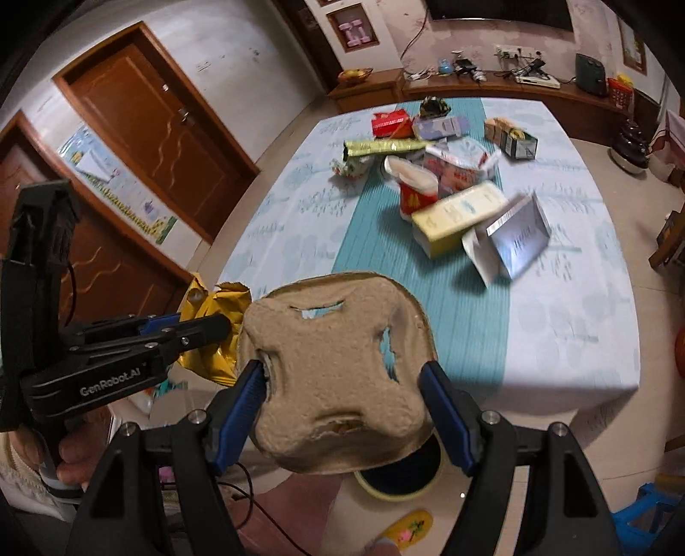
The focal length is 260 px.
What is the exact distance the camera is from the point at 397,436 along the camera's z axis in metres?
0.088

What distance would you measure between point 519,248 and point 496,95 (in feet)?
5.456

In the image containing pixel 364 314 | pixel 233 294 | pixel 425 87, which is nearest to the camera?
pixel 364 314

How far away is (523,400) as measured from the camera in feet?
0.704

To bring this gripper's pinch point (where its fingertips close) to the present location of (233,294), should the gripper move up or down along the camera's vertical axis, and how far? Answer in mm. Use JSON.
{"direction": "up", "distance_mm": 37}

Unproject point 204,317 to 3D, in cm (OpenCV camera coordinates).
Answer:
(-8.7, 1.5, 14.7)

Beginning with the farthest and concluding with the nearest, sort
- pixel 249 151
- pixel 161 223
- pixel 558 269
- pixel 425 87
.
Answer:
pixel 249 151
pixel 161 223
pixel 425 87
pixel 558 269

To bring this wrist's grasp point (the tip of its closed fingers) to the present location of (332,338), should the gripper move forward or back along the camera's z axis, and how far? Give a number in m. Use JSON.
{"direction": "back", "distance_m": 0.025}

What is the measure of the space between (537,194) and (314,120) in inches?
113.38

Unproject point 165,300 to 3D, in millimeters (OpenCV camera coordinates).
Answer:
(-1396, 49, 1717)

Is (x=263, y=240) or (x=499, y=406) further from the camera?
(x=263, y=240)

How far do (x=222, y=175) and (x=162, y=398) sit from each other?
202.4cm

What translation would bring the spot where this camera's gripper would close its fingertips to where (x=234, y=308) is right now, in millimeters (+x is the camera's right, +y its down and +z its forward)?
(-71, -27, 27)

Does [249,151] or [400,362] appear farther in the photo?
[249,151]

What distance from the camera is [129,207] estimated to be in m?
1.220

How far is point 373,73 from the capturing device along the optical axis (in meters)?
1.384

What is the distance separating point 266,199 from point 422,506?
98.5 cm

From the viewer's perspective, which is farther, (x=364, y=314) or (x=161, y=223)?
(x=161, y=223)

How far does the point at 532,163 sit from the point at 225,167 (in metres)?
2.426

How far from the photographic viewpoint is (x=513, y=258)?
232mm

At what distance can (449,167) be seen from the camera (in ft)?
0.956

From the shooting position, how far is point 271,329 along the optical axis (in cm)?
10.7

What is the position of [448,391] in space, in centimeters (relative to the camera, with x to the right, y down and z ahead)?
(3.8, 3.5, 8.5)

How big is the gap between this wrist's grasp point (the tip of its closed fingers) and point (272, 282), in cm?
28.1

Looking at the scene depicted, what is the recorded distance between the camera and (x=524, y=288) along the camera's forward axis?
0.234 metres

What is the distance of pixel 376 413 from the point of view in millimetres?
90

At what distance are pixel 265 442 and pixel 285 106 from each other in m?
3.230
